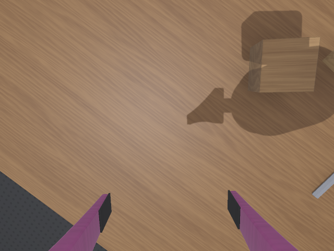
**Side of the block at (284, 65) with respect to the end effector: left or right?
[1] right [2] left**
[1] right

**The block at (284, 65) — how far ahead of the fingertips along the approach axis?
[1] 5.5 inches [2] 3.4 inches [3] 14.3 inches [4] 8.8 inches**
[2] 3.4 inches

